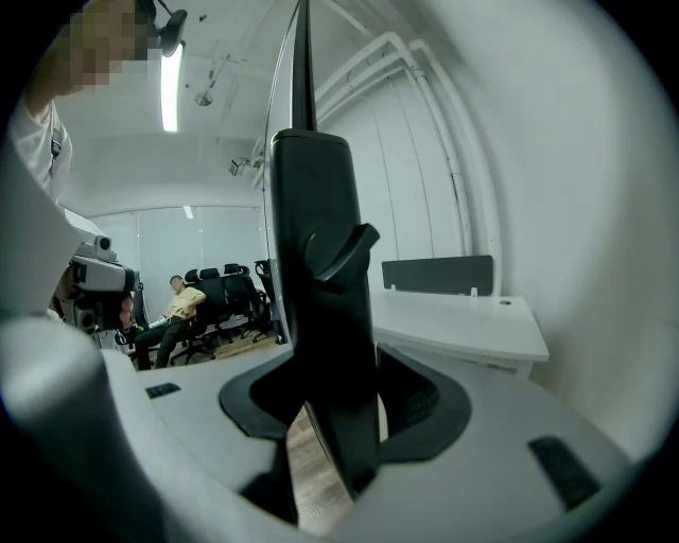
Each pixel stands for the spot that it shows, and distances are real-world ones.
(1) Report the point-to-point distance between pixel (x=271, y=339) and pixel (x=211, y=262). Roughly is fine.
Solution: 181 centimetres.
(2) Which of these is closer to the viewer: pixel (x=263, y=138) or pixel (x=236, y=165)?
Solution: Pixel (x=263, y=138).
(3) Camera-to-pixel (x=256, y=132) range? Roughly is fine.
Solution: 214 centimetres.
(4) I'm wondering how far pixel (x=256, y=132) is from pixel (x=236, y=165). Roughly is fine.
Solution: 73 centimetres.
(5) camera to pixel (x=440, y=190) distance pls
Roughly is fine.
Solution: 90 centimetres.
